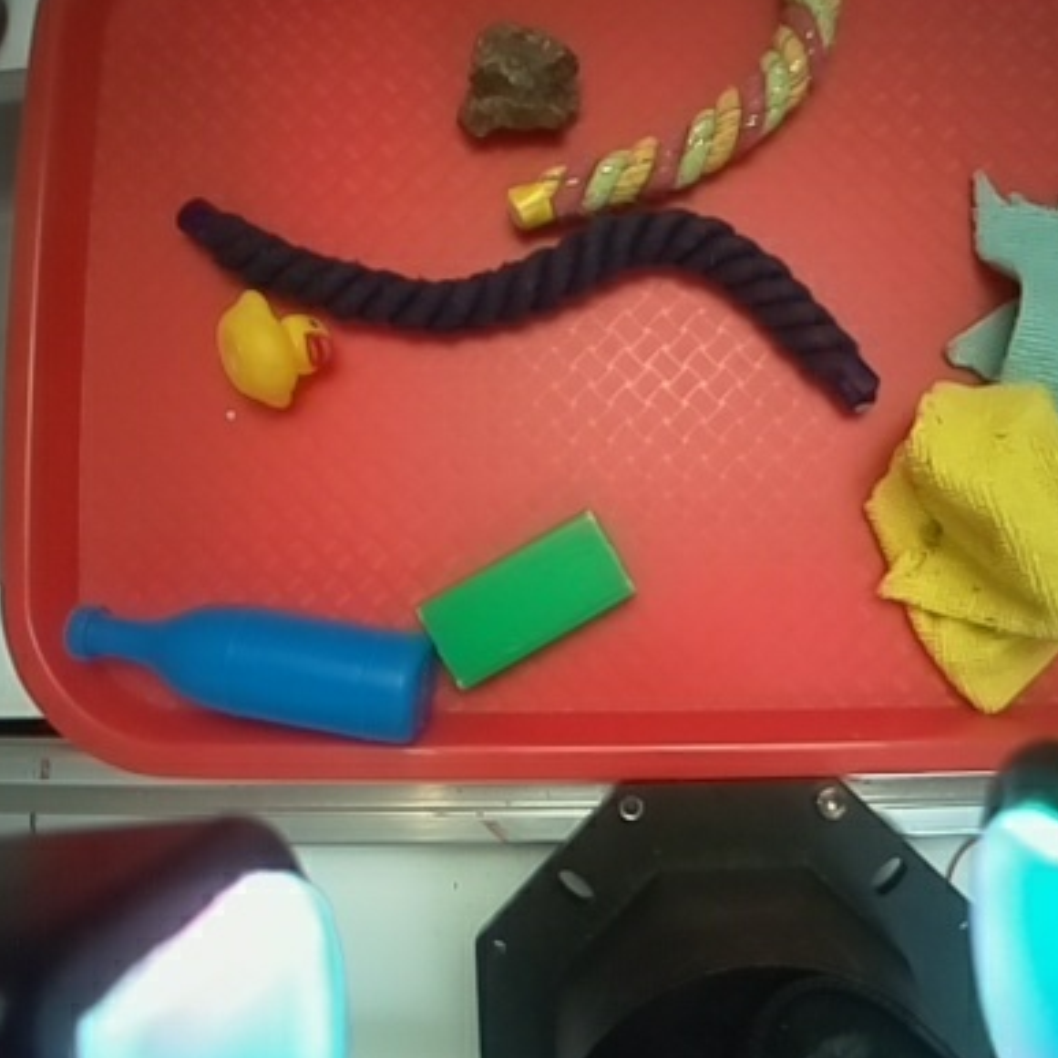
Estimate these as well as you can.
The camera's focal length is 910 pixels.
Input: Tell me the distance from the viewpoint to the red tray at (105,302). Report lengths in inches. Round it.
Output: about 11 in
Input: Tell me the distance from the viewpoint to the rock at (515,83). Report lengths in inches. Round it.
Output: about 11 in
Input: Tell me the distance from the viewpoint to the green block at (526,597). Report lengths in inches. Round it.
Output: about 11 in
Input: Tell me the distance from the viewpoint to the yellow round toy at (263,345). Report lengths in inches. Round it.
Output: about 10 in
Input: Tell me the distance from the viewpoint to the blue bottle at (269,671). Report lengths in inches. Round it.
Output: about 10 in
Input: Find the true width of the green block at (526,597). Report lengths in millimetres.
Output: about 28 mm
